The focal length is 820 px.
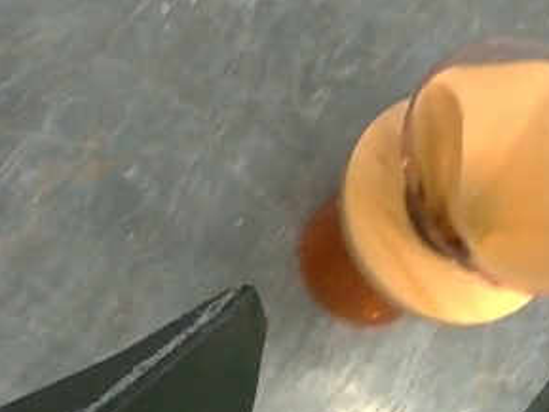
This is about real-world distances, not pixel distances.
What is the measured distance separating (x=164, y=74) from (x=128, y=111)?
33mm

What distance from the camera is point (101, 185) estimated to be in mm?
518

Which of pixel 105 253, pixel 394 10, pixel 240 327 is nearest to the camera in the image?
pixel 240 327

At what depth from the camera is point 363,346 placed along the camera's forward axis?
1.713 feet

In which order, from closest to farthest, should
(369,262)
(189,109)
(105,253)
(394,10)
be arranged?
1. (369,262)
2. (105,253)
3. (189,109)
4. (394,10)

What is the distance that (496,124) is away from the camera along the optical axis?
0.37 metres

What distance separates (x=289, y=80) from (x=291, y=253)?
11.8 cm

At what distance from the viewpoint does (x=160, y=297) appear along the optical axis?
1.661 feet

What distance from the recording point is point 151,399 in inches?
4.07

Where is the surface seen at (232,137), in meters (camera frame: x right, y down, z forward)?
(-0.023, -0.043, 0.541)

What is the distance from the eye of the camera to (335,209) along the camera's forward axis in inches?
20.38

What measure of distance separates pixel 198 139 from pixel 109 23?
0.295 ft

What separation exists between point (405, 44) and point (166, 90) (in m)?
0.17

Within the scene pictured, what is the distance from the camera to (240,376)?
140 mm

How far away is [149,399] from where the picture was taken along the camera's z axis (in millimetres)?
103

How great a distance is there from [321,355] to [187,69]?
20.0 cm

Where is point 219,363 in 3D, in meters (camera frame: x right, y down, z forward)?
(-0.007, 0.024, 0.129)

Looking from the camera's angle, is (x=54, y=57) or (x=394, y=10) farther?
(x=394, y=10)

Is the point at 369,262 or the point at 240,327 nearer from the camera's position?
the point at 240,327

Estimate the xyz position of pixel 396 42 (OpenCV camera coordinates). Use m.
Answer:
(0.087, -0.118, 0.587)

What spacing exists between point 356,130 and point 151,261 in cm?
15.8

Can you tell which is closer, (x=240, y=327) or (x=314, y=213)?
(x=240, y=327)

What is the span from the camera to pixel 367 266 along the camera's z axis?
388 millimetres
